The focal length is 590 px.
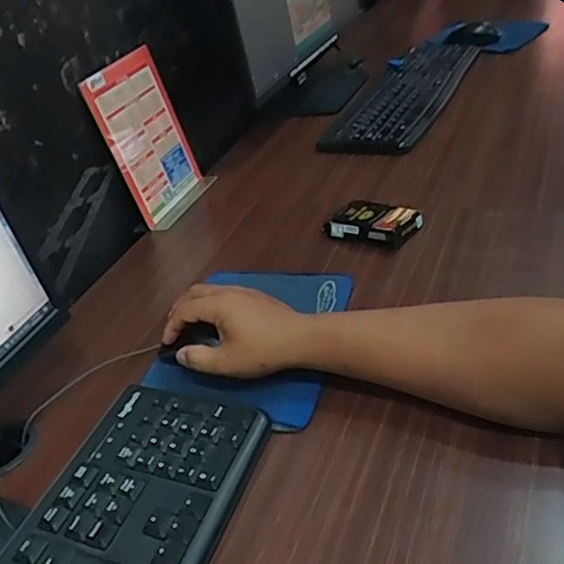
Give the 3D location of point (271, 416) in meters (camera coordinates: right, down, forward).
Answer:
(-0.008, 0.114, 0.499)

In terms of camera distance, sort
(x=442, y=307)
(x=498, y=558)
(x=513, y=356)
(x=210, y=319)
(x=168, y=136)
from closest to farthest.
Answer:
1. (x=498, y=558)
2. (x=513, y=356)
3. (x=442, y=307)
4. (x=210, y=319)
5. (x=168, y=136)

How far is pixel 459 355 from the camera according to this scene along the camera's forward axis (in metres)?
0.441

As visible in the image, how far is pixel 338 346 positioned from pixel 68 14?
0.525 m

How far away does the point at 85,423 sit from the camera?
1.762 feet

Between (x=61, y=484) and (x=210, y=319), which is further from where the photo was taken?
(x=210, y=319)

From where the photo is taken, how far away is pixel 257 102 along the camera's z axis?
3.230 feet

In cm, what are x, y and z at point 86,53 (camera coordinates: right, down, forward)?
(-24.3, -28.5, 73.5)

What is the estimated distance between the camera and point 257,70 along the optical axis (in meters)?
0.927

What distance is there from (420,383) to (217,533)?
18.9 centimetres

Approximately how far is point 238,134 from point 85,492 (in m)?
0.819

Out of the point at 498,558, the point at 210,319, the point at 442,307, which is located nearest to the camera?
the point at 498,558

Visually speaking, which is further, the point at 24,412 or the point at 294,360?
the point at 24,412

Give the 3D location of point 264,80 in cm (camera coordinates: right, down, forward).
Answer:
(-2.9, -32.4, 95.1)

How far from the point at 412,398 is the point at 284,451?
0.114m

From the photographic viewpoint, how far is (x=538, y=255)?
2.157 feet

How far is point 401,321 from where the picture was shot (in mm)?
477

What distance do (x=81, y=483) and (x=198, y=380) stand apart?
0.446ft

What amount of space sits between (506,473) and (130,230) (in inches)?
23.45

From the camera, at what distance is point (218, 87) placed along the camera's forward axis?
1.031 metres

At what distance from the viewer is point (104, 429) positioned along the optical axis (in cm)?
50.5

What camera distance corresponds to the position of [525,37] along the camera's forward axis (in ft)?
3.810

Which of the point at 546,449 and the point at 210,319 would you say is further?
the point at 210,319
